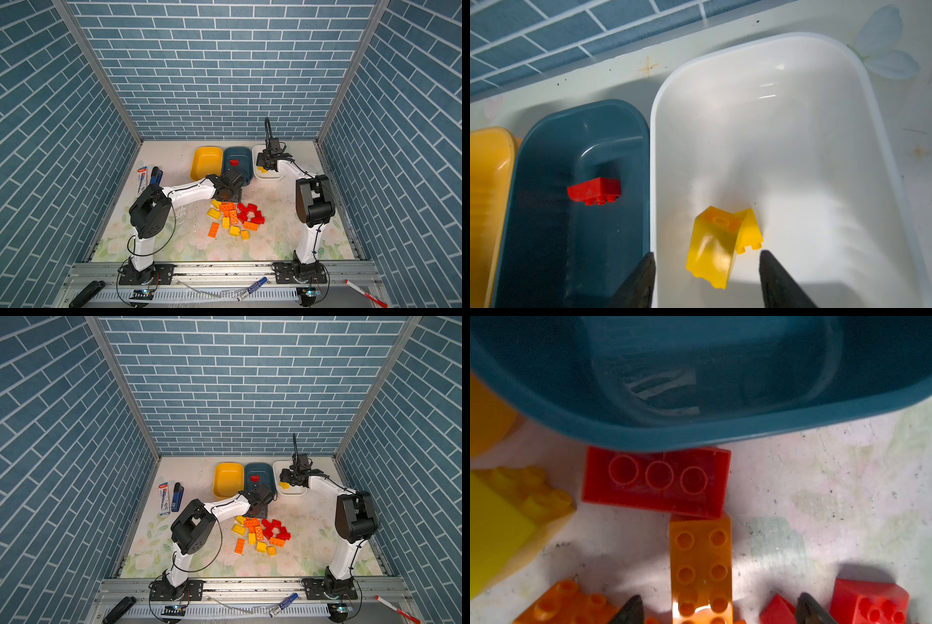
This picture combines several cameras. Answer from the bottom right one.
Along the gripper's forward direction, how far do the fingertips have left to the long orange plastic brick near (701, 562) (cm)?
1.6
